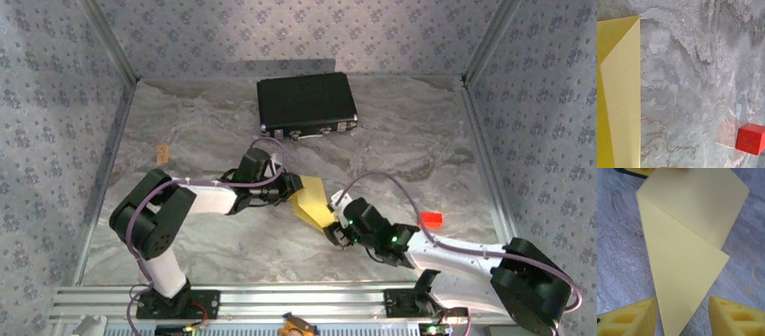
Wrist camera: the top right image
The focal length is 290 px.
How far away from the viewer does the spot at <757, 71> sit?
Approx. 17.3 inches
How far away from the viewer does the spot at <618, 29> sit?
Approx. 5.2 inches
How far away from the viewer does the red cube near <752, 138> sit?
Approx. 15.8 inches
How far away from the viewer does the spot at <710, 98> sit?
Approx. 11.0 inches
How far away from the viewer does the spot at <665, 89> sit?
Approx. 7.6 inches
